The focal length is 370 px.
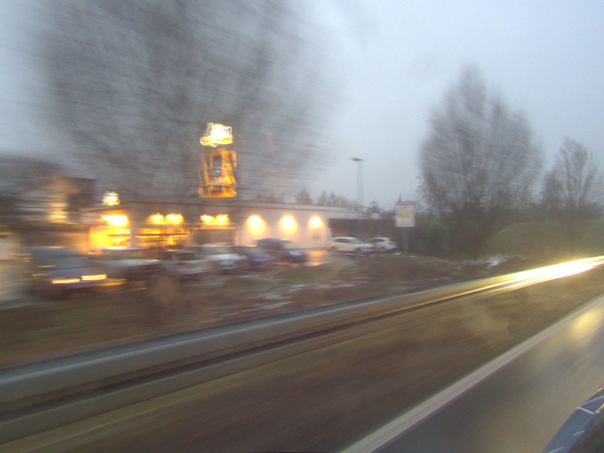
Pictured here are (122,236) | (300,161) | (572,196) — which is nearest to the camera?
(122,236)

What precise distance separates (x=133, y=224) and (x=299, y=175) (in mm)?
2584

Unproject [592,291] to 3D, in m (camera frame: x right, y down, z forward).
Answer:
(7.12, 1.52, 9.48)

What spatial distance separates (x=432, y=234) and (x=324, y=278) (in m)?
21.2

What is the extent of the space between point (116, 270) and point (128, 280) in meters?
0.23

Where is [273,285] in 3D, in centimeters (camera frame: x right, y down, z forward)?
(-147, 297, 1938)

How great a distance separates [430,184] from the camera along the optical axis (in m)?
13.8

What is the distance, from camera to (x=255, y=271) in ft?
72.3

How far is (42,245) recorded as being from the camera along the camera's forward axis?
43.1 ft

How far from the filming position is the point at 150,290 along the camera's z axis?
15.9 m

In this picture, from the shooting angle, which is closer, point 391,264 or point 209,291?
point 209,291

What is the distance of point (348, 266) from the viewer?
27600mm

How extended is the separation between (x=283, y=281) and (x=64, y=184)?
624 inches

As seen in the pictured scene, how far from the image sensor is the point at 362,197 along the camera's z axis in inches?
1198

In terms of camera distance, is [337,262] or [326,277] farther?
[337,262]

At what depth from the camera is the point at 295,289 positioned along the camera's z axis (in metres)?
18.0

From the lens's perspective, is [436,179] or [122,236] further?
[436,179]

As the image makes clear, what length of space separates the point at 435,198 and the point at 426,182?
77 cm

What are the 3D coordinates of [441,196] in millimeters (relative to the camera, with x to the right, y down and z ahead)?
(4886, -1011, 13375)

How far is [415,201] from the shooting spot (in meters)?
36.8

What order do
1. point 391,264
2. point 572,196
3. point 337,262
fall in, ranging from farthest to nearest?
1. point 337,262
2. point 391,264
3. point 572,196

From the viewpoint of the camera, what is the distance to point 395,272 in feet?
75.2

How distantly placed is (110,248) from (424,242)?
39790 millimetres
